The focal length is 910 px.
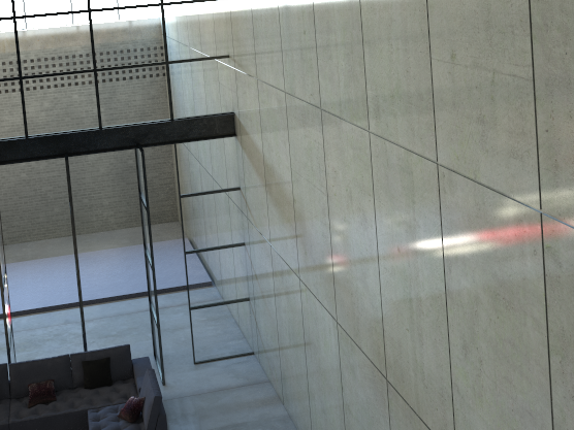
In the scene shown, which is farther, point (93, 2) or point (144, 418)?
point (93, 2)

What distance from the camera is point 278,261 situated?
12313mm

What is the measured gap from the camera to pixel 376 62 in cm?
762

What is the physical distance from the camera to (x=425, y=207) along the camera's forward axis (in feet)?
23.4

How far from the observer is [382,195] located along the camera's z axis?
315 inches

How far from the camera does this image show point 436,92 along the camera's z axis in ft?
21.5

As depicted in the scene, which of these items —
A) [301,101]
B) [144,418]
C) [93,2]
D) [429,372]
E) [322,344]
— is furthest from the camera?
[93,2]

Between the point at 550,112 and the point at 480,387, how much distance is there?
7.74ft

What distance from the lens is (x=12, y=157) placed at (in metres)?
13.1

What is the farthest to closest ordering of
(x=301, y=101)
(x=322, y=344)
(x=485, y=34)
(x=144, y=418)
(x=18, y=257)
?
(x=18, y=257)
(x=144, y=418)
(x=322, y=344)
(x=301, y=101)
(x=485, y=34)

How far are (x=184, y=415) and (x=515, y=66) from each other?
899 centimetres

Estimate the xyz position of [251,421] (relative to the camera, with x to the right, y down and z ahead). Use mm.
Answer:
(-496, 2709, 12913)

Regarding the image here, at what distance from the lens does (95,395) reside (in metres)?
12.9

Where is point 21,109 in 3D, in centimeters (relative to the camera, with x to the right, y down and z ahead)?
(-387, -150, 1299)

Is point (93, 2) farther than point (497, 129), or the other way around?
point (93, 2)

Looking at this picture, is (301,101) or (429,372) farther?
(301,101)

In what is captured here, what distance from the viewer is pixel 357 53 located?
26.3ft

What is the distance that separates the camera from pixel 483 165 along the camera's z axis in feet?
19.9

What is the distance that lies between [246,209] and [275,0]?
423 centimetres

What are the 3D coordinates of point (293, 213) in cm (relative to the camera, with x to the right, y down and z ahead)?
(8, -2, 1113)

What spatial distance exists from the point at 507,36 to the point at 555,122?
25.8 inches

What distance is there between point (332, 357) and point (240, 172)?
4384 mm

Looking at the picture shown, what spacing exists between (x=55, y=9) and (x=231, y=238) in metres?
4.44
